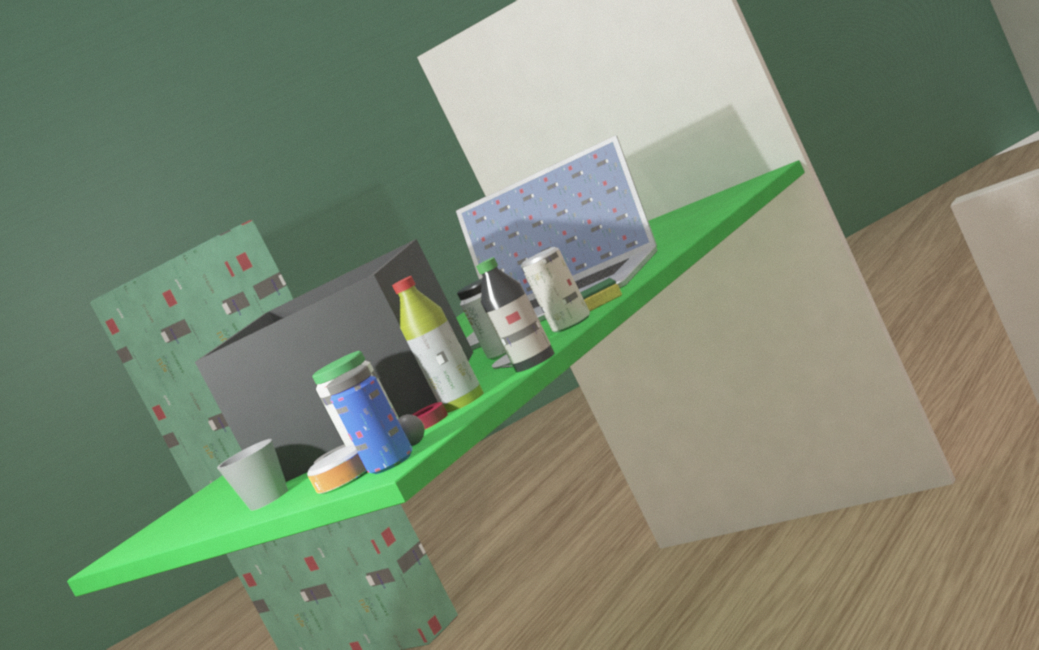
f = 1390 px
Which would the camera see as farther away: the laptop located at (x=566, y=218) or the can located at (x=555, y=290)?
The laptop

Is the spot at (x=60, y=2) nearer the camera than the spot at (x=700, y=573), or is it the reverse?
The spot at (x=700, y=573)

Looking at this photo, what's the depth of the cup located at (x=256, y=474)?
6.4ft

What's the distance from my viewpoint to the spot at (x=308, y=461)?
6.8ft

I need to know: is the spot at (x=102, y=639) over 8.4ft from the camera? Answer yes or no.
Yes

Looking at this photo, what's the depth of the spot at (x=505, y=274)?
6.6ft

